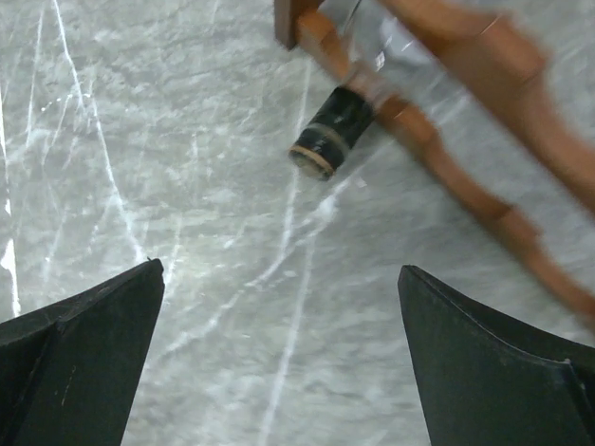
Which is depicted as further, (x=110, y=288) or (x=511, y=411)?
(x=110, y=288)

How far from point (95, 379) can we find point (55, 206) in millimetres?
239

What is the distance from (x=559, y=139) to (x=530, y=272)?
163 mm

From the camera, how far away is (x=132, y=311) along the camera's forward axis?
122 millimetres

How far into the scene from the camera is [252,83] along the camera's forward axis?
306 mm

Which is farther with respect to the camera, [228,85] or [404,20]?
[228,85]

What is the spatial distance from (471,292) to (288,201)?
6.01 inches

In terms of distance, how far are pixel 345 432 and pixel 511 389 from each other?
0.862 feet

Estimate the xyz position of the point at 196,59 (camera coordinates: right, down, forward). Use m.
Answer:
(-0.075, -0.122, 0.304)

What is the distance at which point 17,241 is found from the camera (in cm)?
29.5

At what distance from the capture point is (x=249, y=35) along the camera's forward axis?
12.06 inches

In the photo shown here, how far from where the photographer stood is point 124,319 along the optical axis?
0.383 feet

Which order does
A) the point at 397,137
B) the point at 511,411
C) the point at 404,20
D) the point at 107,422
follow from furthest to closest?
the point at 397,137 → the point at 404,20 → the point at 107,422 → the point at 511,411

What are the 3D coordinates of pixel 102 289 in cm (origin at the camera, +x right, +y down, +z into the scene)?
(-5.4, 1.8, 11.3)

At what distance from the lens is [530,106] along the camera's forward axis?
172 mm

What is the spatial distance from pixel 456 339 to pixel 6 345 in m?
0.092

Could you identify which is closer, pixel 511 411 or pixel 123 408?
pixel 511 411

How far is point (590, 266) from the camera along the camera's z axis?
1.032ft

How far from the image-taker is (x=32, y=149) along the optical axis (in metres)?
0.297

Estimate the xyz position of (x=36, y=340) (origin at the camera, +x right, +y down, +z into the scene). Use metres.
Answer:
(-0.051, 0.023, 0.079)

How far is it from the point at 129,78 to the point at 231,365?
22.4cm

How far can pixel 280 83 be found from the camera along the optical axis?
307 mm

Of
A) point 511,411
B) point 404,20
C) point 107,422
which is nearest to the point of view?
point 511,411
